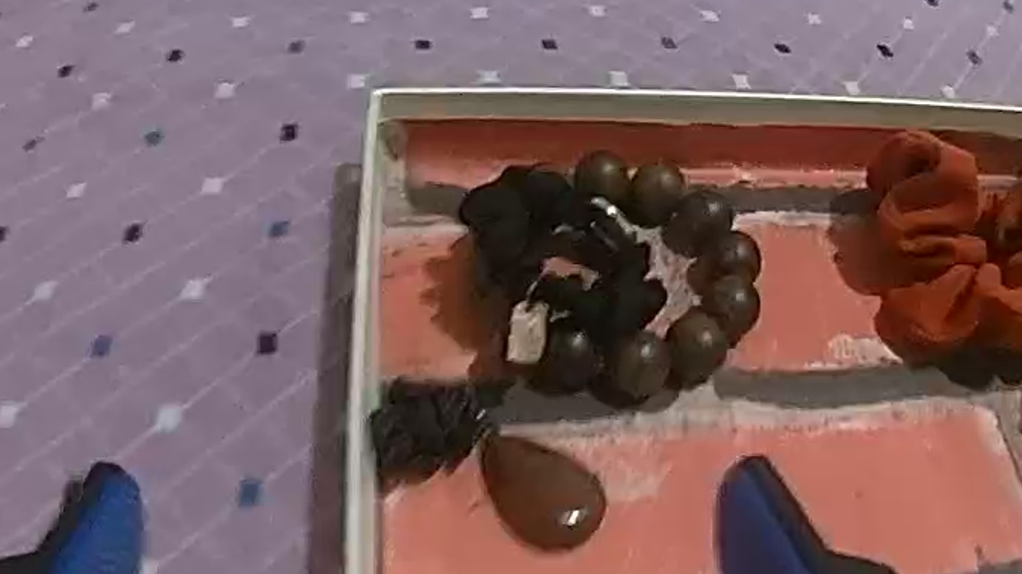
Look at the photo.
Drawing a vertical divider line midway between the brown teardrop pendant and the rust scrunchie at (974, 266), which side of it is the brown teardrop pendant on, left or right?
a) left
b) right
a

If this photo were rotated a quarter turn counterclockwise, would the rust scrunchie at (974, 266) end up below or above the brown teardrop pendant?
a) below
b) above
b

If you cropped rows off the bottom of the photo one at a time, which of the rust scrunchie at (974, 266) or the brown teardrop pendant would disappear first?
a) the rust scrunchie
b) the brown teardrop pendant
b

